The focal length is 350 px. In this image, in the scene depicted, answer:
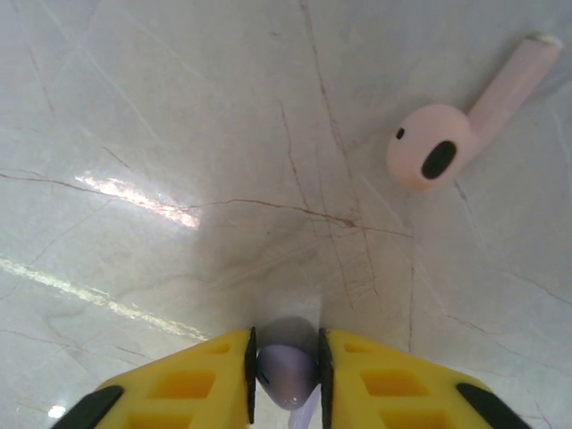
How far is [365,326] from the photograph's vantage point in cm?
8.9

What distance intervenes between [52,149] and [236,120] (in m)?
0.041

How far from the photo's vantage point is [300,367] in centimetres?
8.8

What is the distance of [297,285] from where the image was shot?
8.5cm

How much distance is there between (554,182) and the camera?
0.069m

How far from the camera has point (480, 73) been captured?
0.204ft

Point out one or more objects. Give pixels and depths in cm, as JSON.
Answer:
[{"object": "counter", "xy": [179, 134], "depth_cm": 7.2}]

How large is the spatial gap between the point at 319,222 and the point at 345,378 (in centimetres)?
3.2

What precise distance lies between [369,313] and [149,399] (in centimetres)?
5.2

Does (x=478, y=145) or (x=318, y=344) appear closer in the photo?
(x=478, y=145)

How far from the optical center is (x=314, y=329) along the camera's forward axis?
0.090 m

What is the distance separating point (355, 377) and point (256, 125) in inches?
2.04

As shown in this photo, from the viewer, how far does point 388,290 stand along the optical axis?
0.274ft

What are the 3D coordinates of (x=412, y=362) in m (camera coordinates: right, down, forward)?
(0.026, 0.029, 0.070)

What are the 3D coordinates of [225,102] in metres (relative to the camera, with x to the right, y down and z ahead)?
(-0.011, -0.022, 0.068)

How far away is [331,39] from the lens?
2.44 inches

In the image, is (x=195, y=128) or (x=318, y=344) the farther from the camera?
(x=318, y=344)
